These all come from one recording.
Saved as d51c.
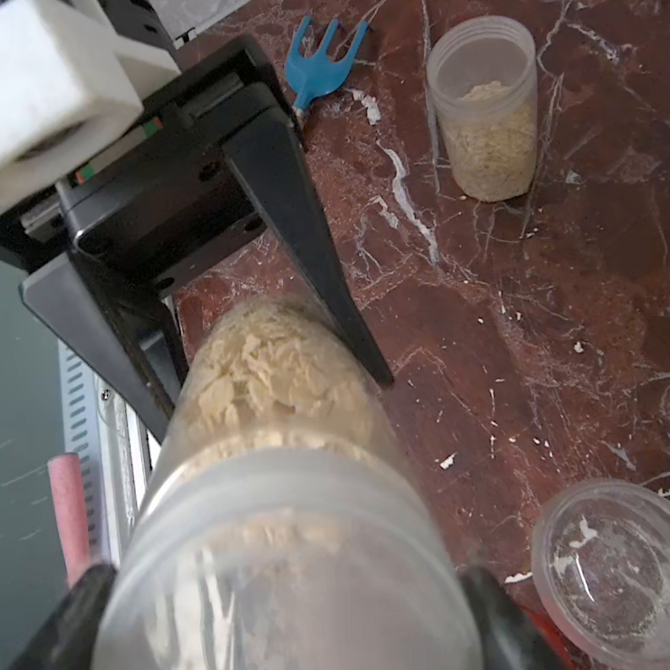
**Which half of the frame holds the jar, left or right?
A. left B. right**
B

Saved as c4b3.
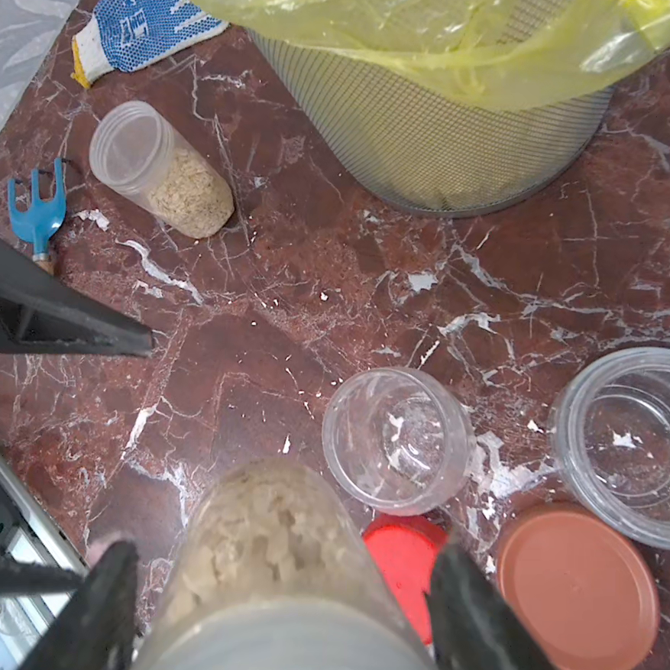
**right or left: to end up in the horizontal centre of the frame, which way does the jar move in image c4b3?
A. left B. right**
B

